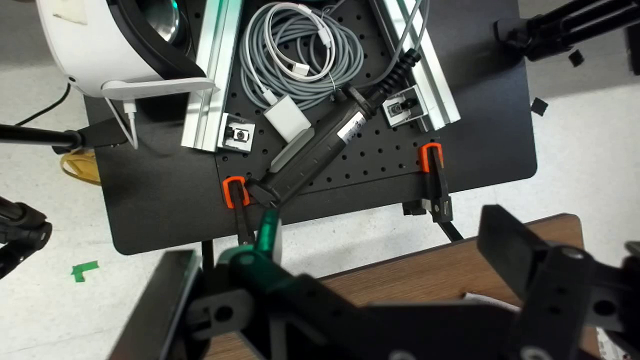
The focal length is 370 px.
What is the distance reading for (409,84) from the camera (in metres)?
0.51

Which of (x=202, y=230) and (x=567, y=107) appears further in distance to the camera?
(x=567, y=107)

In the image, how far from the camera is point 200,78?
1.269 feet

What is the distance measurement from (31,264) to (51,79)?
55.7 centimetres

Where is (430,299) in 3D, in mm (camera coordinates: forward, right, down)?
(555, 164, 178)

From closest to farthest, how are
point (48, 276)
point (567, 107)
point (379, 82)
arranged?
point (379, 82) < point (48, 276) < point (567, 107)

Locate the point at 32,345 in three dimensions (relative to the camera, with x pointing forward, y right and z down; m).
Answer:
(1.121, -0.884, 0.501)

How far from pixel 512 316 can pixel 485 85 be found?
20.79 inches

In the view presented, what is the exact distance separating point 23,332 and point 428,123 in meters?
1.33

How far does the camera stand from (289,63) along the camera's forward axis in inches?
18.52

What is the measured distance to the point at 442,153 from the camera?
0.54 m

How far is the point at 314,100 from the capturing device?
498 mm

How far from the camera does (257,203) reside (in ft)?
1.63

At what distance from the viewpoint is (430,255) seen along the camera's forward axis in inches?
21.74

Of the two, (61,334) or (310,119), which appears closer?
(310,119)

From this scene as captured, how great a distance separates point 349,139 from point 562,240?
40.9cm

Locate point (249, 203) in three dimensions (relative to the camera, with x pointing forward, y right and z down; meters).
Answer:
(0.495, -0.098, 0.029)

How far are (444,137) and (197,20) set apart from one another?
375 millimetres

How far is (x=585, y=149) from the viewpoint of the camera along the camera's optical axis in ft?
4.78

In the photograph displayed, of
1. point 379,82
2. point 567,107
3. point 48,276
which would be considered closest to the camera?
point 379,82

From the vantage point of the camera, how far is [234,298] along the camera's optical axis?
0.364 ft

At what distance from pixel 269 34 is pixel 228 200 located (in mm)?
219
